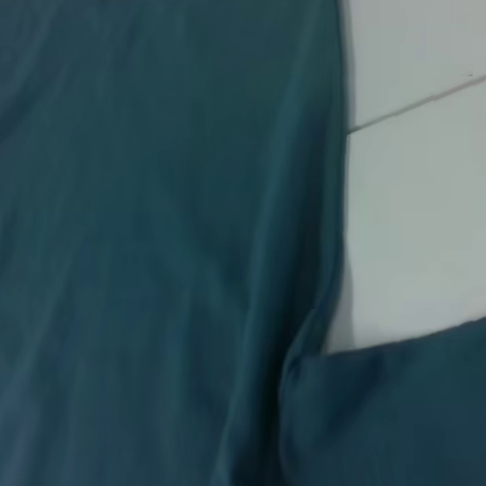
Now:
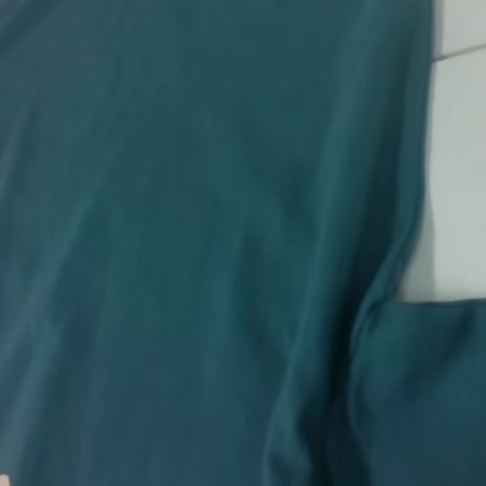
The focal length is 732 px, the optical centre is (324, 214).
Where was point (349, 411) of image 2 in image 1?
[279, 458]
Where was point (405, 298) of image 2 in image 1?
[327, 351]
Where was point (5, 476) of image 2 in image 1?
out of view
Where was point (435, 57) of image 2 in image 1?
[349, 129]
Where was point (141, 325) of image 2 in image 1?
[106, 395]
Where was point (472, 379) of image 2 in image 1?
[379, 420]
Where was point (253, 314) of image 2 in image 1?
[200, 377]
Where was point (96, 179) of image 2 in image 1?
[67, 264]
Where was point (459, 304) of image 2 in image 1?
[369, 353]
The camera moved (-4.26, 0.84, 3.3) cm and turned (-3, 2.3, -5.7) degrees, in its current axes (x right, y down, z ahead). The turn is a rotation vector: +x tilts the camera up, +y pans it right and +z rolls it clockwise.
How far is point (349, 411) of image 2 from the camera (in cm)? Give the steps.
Same point in image 1: (279, 458)
Lens distortion: small
With the camera's turn undone = (279, 458) rotated by (3, -2.3, 5.7) degrees = (229, 410)
Disparity in x = 229 - 349 = -120 px
Pixels from centre = 229 - 324 = -95 px
Depth = (focal length * move right - pixels from centre * move ahead) / disparity = (732 * (-4.26) - (-95) * 3.3) / (-120) = (-3118.32 - (-313.5)) / (-120) = -2804.82 / (-120) = 23.4 cm
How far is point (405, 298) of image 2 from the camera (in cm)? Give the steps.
Same point in image 1: (327, 351)
Lens distortion: small
With the camera's turn undone = (327, 351) rotated by (3, -2.3, 5.7) degrees = (286, 310)
Disparity in x = 286 - 405 = -119 px
Pixels from centre = 286 - 324 = -38 px
Depth = (focal length * move right - pixels from centre * move ahead) / disparity = (732 * (-4.26) - (-38) * 3.3) / (-119) = (-3118.32 - (-125.4)) / (-119) = -2992.92 / (-119) = 25.2 cm
